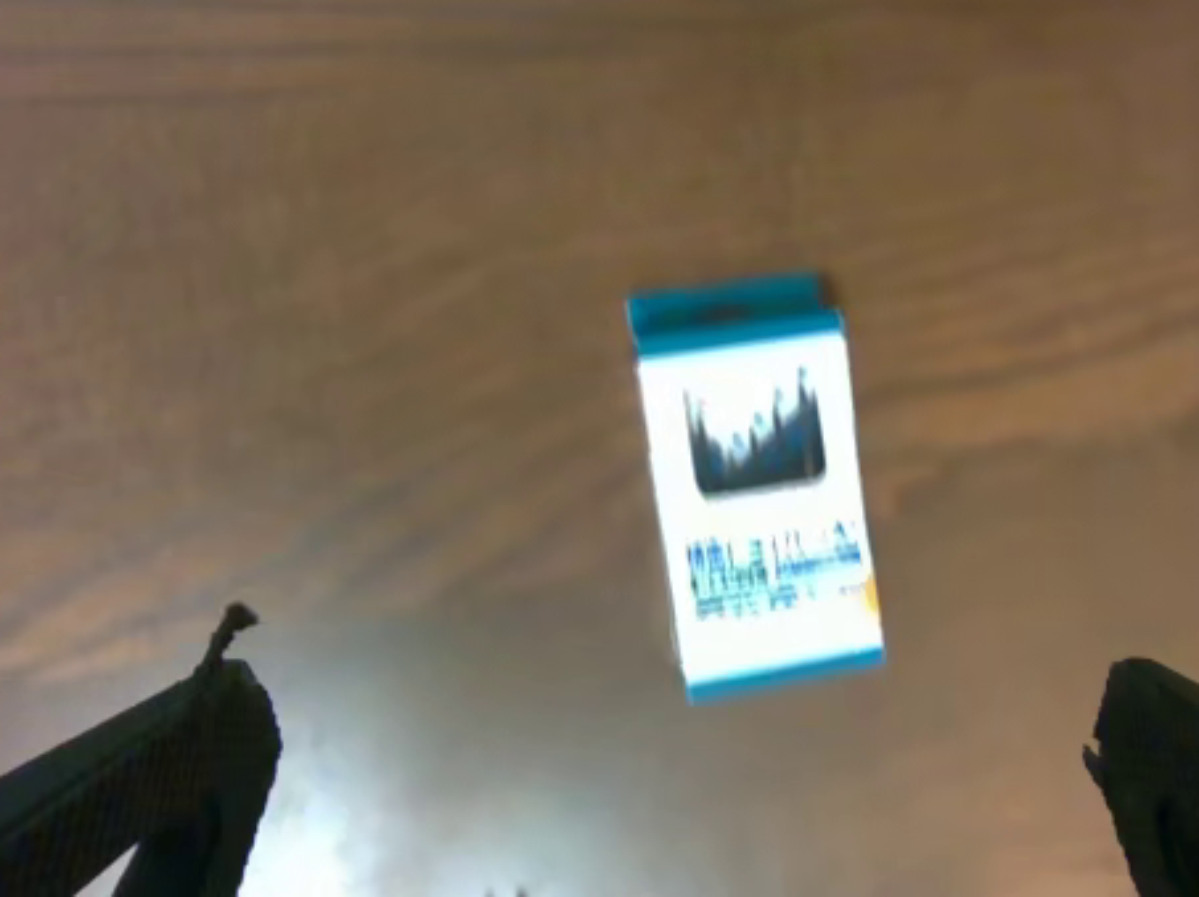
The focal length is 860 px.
**Question:** Tell me the width of the box in the real world. (in metres)
**Answer:** 0.074

**Question:** length the box please
(in metres)
**Answer:** 0.149

**Question:** What is the distance between the camera and the box (metres)?
**Answer:** 0.309

